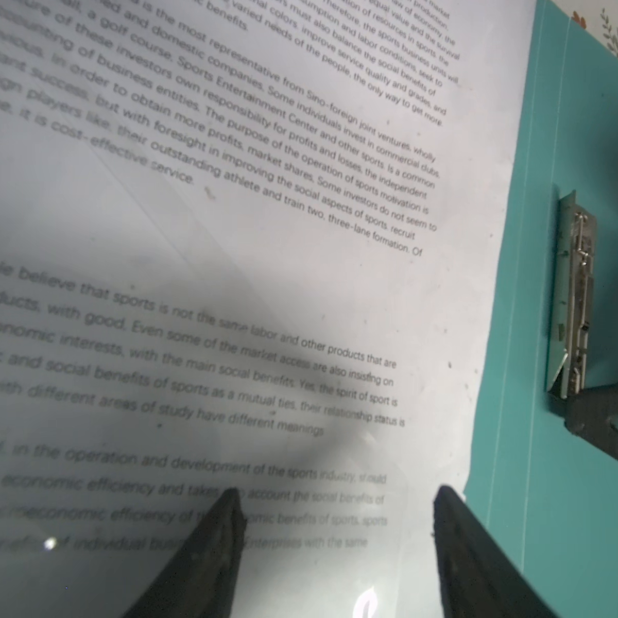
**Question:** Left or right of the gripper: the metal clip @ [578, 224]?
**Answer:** right

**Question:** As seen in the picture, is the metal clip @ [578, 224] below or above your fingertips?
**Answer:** above

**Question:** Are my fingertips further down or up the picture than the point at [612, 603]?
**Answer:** up

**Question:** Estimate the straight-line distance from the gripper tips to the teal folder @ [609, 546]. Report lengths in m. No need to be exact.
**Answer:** 0.17

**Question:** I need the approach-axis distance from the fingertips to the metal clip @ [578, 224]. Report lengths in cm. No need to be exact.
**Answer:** 11

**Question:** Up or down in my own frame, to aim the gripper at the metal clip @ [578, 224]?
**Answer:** up

